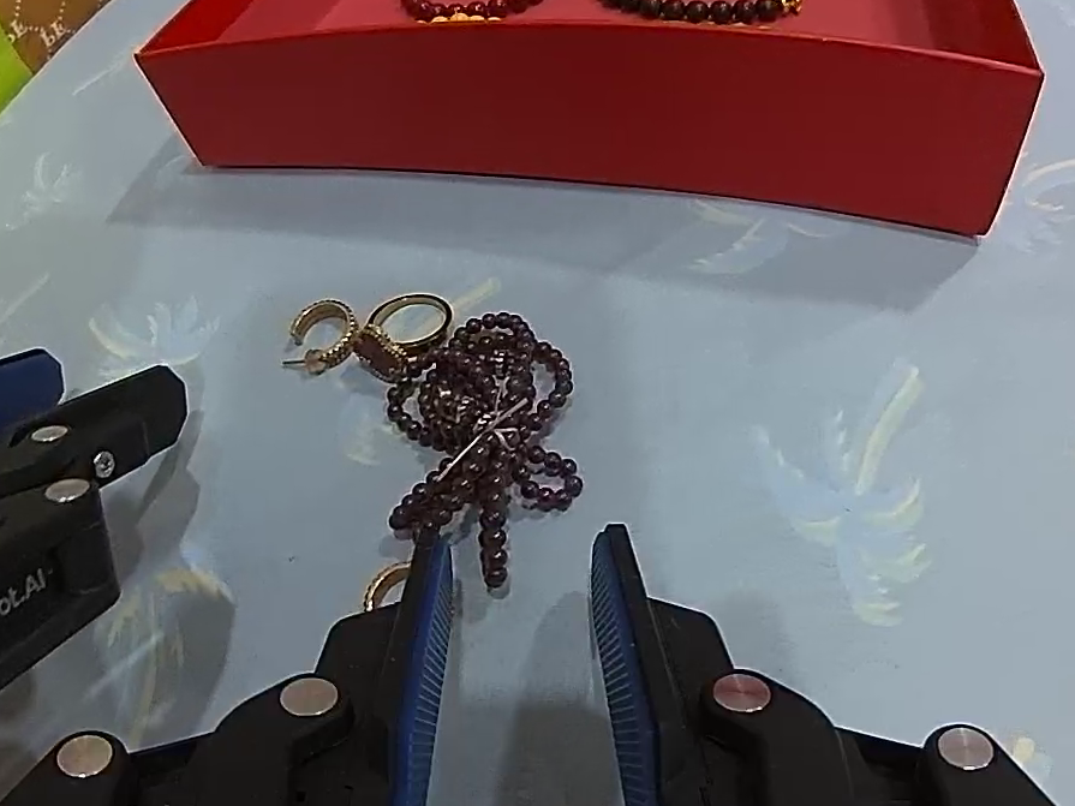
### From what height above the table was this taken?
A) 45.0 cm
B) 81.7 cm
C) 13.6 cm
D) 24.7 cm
C)

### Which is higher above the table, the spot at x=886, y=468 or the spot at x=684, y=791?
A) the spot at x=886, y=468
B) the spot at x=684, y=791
B)

